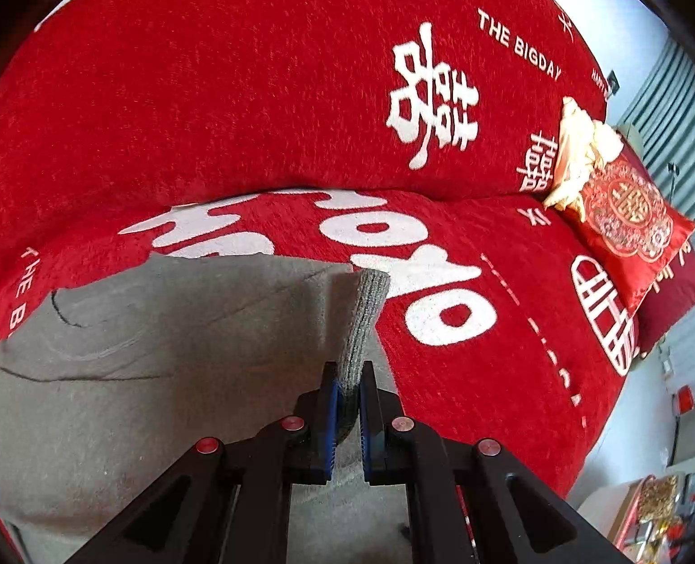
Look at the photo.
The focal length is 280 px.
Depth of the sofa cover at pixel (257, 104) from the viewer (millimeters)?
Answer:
213 mm.
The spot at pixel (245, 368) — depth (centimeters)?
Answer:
17.9 cm.
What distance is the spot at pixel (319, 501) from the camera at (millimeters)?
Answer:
134 mm.
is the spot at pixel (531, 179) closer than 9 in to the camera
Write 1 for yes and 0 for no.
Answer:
0
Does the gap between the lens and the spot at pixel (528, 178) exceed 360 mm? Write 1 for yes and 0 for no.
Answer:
1
